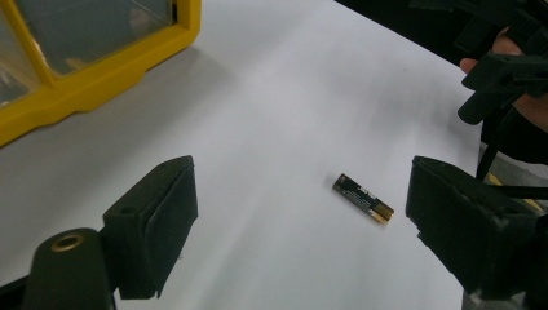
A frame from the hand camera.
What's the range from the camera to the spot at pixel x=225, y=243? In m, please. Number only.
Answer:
0.183
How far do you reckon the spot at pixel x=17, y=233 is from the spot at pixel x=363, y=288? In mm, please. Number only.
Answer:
213
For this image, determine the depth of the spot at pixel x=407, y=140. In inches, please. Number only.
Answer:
11.3
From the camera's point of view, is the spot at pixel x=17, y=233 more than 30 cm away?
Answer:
nope
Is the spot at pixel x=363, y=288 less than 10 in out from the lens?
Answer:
yep
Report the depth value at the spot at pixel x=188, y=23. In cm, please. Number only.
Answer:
25.2
